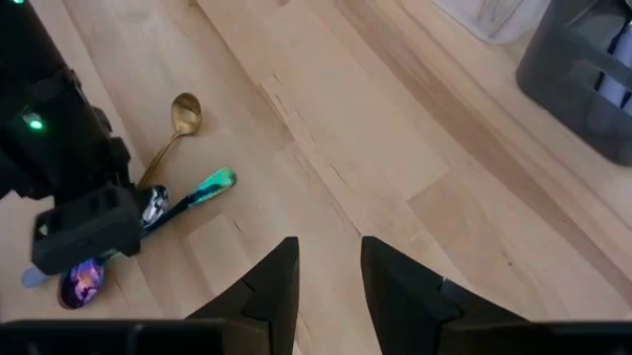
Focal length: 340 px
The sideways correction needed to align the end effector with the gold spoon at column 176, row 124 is 136 mm to the left.
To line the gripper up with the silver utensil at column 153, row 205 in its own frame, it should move 147 mm to the left and 65 mm down.
